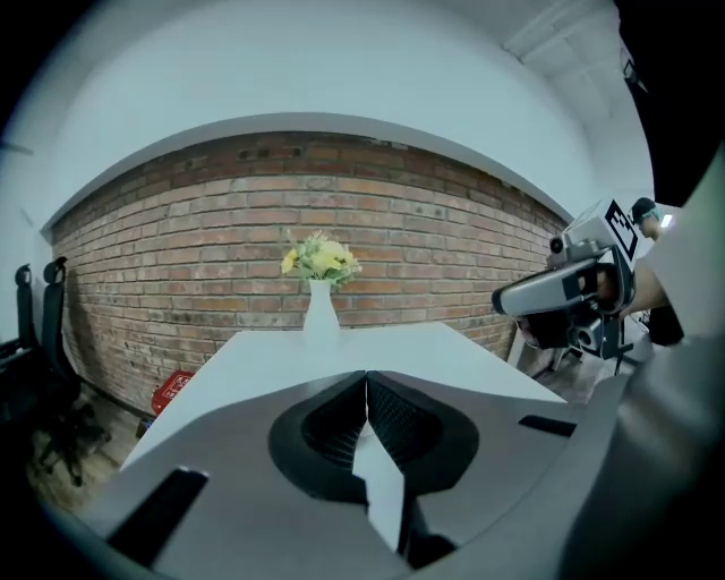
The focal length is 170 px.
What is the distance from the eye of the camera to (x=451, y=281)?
66.3cm

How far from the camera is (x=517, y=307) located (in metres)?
0.110

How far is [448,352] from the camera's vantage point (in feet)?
1.457

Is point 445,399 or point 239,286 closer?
point 445,399

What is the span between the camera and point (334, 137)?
1.538 ft

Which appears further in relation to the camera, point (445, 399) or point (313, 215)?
point (313, 215)

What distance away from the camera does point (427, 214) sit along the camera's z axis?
1.929 feet

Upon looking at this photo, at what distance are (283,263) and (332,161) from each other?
0.390 m

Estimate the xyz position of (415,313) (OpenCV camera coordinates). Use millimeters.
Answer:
(206, 91, 653)

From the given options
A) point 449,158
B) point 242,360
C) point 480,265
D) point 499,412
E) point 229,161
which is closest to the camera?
point 499,412

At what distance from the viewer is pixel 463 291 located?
686 millimetres

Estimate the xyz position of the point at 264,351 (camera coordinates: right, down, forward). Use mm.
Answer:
(-273, 172, 423)

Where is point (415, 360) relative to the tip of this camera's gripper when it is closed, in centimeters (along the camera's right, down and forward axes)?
(12.8, 13.1, 30.7)

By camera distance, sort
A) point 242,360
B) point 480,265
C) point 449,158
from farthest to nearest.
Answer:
point 480,265, point 449,158, point 242,360

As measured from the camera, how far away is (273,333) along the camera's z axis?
1.749 ft

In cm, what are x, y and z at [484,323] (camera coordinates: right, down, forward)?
(61.4, 16.8, 75.2)

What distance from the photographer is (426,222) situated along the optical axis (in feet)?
1.947

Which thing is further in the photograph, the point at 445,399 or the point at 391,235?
the point at 391,235

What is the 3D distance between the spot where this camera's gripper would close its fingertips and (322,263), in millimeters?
325

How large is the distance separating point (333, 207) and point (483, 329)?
2.896 ft

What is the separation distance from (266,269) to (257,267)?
31mm

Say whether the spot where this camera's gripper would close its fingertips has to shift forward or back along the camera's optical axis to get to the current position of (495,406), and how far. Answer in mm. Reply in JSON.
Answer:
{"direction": "back", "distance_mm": 62}

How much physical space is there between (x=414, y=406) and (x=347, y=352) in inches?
16.31

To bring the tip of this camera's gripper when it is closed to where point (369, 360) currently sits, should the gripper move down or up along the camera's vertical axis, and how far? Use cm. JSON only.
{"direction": "down", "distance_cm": 12.7}

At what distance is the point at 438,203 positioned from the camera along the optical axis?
0.588 metres

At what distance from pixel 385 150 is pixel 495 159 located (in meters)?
0.423

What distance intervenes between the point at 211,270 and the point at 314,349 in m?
0.452
